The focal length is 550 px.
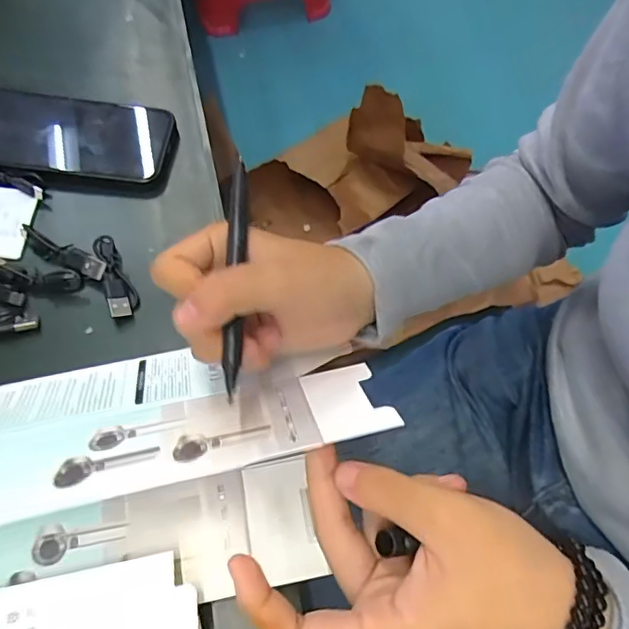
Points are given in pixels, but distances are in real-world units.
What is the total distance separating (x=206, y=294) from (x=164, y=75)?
30.2 cm

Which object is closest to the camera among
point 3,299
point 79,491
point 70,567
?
point 79,491

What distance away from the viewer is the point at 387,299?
0.961ft

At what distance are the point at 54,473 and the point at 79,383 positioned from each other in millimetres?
78

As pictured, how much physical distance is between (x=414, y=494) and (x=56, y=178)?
32.3 cm

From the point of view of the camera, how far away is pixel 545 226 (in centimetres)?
36.9

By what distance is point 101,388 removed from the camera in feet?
0.99

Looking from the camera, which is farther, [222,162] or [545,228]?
[222,162]

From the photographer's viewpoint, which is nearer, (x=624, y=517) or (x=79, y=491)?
(x=79, y=491)

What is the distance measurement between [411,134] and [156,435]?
114.4 centimetres

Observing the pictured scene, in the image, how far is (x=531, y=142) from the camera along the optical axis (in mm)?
369

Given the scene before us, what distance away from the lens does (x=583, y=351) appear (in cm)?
38.2

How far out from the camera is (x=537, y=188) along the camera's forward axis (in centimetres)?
36.2

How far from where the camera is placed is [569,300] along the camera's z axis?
43.3 cm

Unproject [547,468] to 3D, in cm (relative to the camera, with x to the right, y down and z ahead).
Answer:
(16.4, 10.9, 38.8)

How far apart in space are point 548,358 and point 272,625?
301 millimetres

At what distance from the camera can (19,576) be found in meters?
0.26

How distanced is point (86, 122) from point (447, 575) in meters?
0.38

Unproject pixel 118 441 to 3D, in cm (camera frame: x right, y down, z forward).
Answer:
(-9.0, 5.9, 25.4)

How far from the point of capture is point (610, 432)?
0.36 m

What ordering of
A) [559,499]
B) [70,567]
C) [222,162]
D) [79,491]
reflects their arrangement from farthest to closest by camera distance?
[222,162], [559,499], [70,567], [79,491]

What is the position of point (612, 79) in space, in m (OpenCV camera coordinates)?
(0.150, -0.118, 0.276)

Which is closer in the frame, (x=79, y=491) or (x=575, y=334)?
(x=79, y=491)
